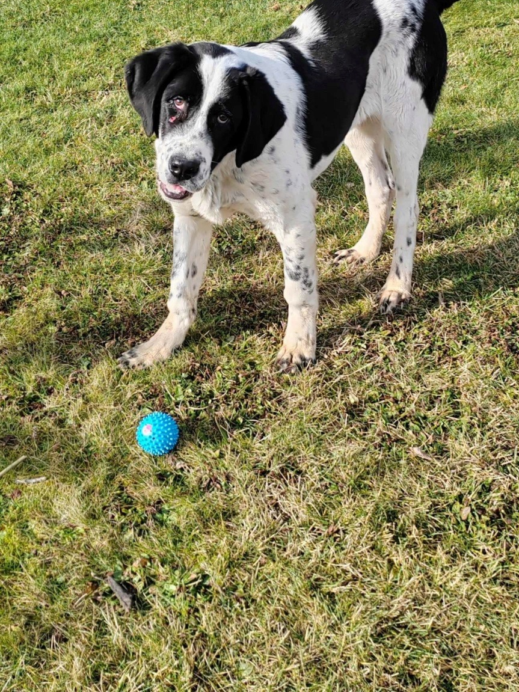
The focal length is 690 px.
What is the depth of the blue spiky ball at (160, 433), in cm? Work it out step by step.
Edge pixels: (157, 411), (157, 455)
Actual size ≈ 18.4 cm
Apparent size = 455 − 411 = 44 px
Distance = focal length × actual size / apparent size = 690 × 18.4 / 44 = 288.5 cm
